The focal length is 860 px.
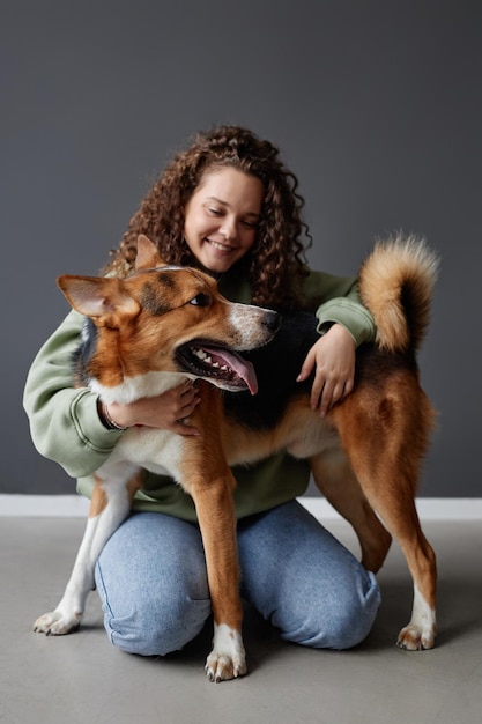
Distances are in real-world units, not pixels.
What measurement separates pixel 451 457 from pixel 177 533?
1.88 m

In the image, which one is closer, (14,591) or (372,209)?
(14,591)

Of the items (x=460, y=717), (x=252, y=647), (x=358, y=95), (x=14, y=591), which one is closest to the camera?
(x=460, y=717)

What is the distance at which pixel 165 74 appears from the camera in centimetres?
363

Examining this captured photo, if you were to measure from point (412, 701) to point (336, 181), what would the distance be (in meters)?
2.34

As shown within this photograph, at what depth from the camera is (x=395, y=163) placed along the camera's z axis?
11.9 feet

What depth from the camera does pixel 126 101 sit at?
3.65 metres

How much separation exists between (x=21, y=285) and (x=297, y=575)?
6.76 feet

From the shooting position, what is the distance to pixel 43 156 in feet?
12.0

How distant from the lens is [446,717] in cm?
178

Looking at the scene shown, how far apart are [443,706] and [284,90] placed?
262 centimetres

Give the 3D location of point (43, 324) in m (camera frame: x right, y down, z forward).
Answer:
(-0.85, -0.16, 3.69)

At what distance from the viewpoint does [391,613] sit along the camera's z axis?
95.7 inches

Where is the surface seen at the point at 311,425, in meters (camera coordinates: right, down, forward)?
(0.19, 0.17, 2.30)

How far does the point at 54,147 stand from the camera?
3.66 meters

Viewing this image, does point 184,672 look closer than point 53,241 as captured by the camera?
Yes

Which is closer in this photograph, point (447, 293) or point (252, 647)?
point (252, 647)

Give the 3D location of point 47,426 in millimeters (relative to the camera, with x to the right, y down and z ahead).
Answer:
(-474, 158, 2104)

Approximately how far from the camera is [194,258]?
2.32 meters

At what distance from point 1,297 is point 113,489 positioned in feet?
5.77

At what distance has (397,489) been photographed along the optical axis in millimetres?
2154

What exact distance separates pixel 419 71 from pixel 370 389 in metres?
1.93

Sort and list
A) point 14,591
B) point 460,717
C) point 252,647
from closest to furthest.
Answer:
point 460,717, point 252,647, point 14,591
